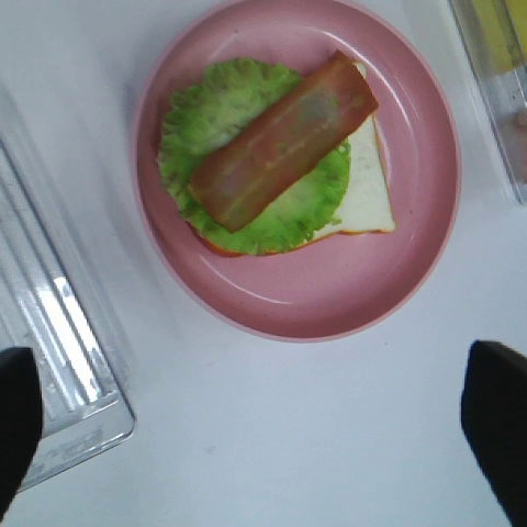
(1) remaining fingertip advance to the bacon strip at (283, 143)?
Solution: about 217 millimetres
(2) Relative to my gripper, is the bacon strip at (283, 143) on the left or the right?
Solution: right
